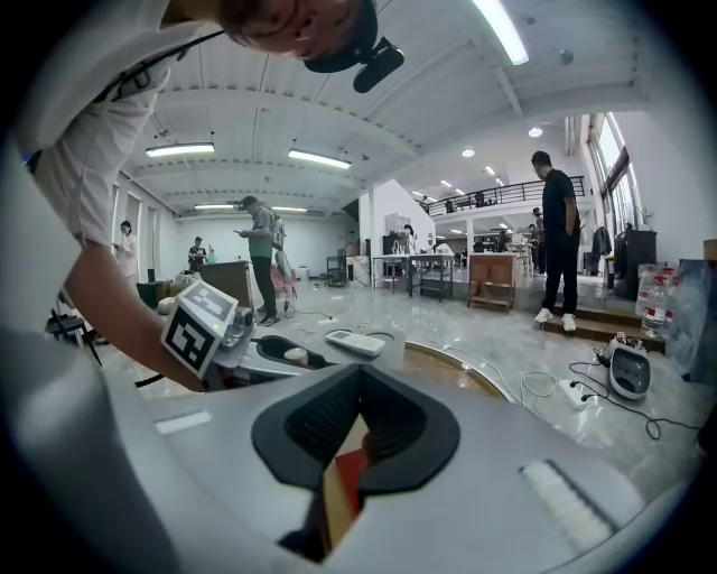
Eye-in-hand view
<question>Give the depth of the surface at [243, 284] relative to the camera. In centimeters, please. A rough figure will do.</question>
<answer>162 cm.</answer>
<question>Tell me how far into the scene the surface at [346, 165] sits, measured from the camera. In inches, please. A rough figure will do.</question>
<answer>112 in.</answer>
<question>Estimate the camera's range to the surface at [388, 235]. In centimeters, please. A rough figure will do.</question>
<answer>402 cm.</answer>
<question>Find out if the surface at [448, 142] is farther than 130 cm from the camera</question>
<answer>Yes.</answer>
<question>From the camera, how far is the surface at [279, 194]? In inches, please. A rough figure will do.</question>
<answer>178 in.</answer>
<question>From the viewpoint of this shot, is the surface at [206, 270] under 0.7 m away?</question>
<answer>No.</answer>
